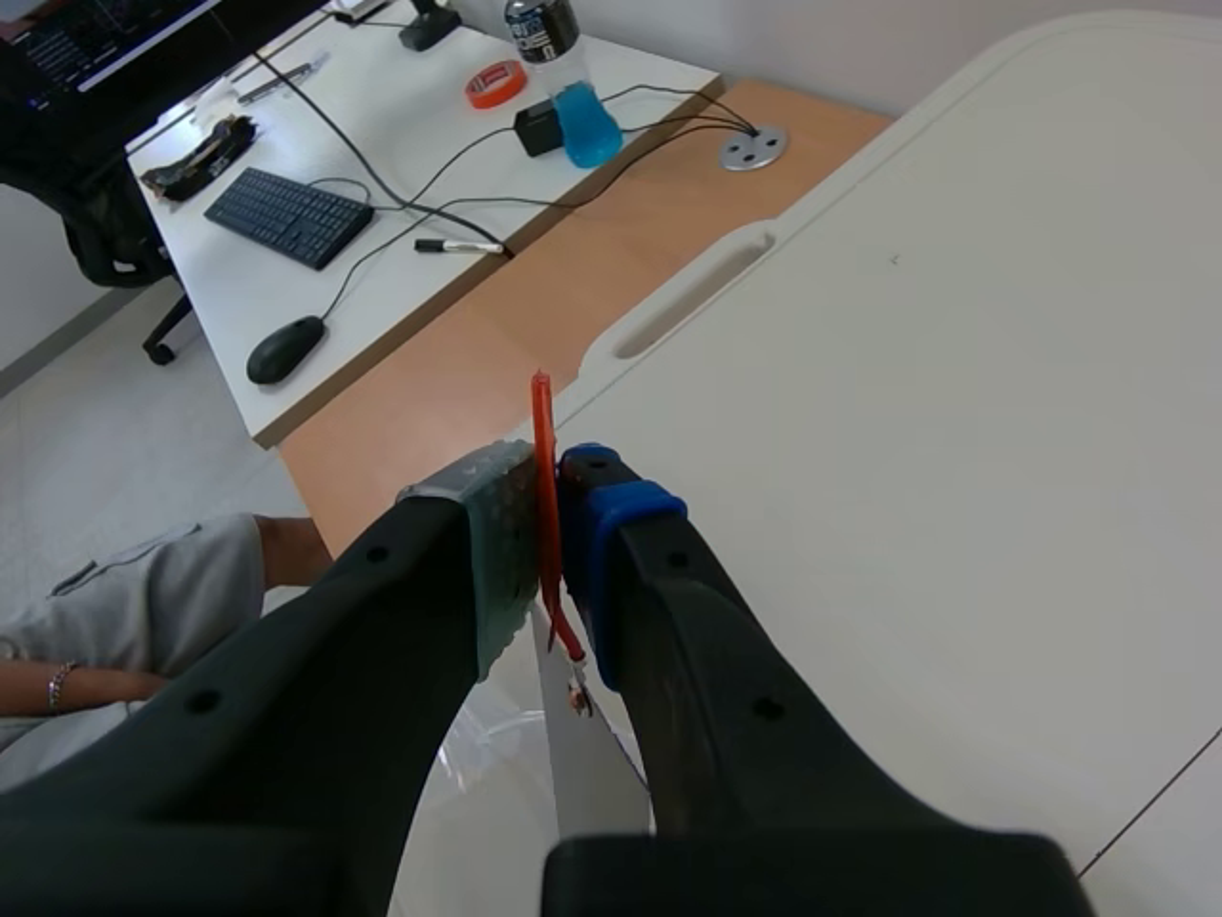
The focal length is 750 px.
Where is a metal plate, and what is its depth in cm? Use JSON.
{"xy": [745, 153], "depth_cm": 79.2}
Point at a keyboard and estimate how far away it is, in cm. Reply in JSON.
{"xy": [308, 224], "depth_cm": 100.9}
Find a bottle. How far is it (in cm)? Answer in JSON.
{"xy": [545, 29], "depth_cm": 74.7}
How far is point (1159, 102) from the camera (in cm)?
34.9
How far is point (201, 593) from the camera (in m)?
1.042
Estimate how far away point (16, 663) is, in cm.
90.1
